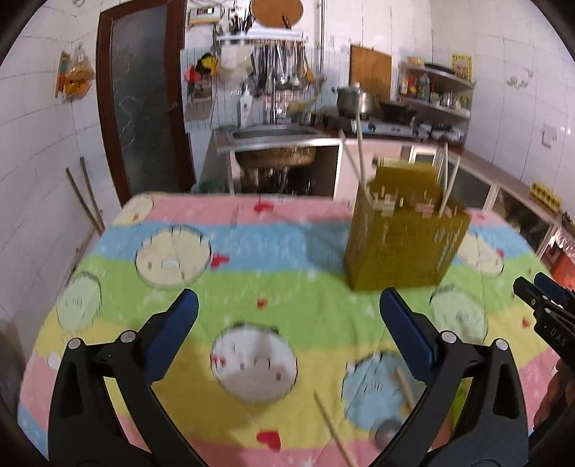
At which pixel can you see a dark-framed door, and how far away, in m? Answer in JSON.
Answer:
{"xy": [144, 108], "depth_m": 1.078}

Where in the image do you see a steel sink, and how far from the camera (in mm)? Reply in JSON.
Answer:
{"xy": [273, 135], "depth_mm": 1081}

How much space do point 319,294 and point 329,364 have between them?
0.099 m

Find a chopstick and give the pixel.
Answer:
[332,429]

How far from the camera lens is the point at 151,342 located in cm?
6.2

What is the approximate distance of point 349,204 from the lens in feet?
1.512

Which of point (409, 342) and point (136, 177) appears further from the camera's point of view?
point (136, 177)

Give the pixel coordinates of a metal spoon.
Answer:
[386, 435]

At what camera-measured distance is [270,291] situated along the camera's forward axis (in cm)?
28.4

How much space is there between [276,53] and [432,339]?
1.554 metres

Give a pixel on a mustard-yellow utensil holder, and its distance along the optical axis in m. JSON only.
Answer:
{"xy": [406, 234], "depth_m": 0.228}

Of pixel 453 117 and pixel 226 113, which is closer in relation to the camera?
pixel 226 113

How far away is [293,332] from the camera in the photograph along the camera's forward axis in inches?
9.31

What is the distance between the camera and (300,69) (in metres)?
1.208

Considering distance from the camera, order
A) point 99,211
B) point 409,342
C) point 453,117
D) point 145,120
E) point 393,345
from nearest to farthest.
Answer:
point 409,342 < point 393,345 < point 145,120 < point 99,211 < point 453,117

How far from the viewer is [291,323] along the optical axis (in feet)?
0.811

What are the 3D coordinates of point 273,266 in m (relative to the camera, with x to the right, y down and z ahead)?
(-0.020, 0.054, 0.321)

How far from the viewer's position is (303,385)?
0.184 metres

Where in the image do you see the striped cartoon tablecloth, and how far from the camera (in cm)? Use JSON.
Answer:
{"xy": [223, 230], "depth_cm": 38.6}

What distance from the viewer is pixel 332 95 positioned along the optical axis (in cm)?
140.2

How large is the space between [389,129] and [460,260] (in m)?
1.136

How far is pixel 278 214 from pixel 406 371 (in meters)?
0.338

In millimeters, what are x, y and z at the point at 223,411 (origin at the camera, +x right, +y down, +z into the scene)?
(-62, 178, 154)
